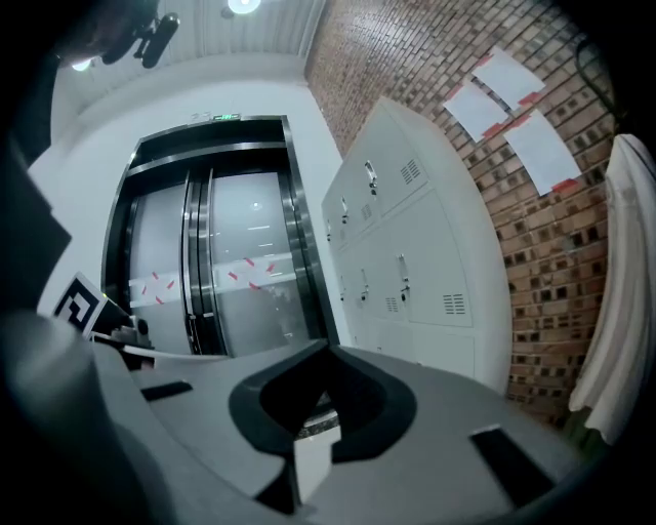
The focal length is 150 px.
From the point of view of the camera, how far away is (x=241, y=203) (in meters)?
1.326

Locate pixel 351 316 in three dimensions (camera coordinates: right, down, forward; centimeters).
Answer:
(16.3, 40.1, 104.1)

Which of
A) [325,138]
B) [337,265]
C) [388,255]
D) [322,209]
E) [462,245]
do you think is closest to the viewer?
[462,245]

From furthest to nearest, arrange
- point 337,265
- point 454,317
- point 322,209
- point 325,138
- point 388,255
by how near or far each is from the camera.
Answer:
1. point 325,138
2. point 322,209
3. point 337,265
4. point 388,255
5. point 454,317

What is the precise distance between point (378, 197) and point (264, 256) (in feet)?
3.376

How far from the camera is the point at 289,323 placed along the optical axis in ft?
3.908

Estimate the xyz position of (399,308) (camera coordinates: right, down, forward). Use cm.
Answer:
(30.1, 20.6, 60.2)

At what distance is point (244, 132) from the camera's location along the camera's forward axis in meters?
1.463

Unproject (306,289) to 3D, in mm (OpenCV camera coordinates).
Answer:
(-178, 259, 1293)

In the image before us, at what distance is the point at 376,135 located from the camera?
54.3 centimetres

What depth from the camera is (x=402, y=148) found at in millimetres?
450

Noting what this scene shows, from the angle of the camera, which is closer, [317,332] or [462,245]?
[462,245]

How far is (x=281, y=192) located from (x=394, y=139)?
125.7cm

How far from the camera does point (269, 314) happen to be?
116.7 centimetres

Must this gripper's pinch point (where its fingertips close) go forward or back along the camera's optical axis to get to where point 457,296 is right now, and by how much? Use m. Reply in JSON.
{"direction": "forward", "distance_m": 0.259}

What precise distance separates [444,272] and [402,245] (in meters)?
0.186

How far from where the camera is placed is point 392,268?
61.7 centimetres

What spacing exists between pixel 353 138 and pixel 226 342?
2195 mm

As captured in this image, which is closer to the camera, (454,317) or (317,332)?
(454,317)

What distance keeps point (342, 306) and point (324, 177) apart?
120.5cm

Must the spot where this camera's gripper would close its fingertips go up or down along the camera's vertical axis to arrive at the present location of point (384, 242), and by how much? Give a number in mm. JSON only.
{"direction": "up", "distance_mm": 125}

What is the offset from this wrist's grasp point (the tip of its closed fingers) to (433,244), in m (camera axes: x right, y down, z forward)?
(0.335, -0.099, 0.321)

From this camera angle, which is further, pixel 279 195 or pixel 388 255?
pixel 279 195

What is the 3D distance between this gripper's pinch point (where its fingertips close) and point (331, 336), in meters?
1.079

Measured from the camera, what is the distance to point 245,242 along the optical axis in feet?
4.109

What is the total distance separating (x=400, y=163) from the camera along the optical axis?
1.571 feet

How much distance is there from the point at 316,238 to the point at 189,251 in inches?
43.63
